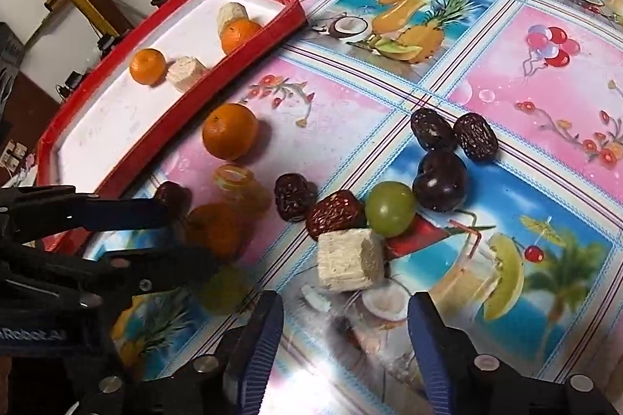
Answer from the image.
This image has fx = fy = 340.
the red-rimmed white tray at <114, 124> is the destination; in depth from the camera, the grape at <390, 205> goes farther
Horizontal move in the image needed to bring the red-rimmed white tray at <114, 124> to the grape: right.
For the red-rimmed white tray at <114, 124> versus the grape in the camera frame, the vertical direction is up.
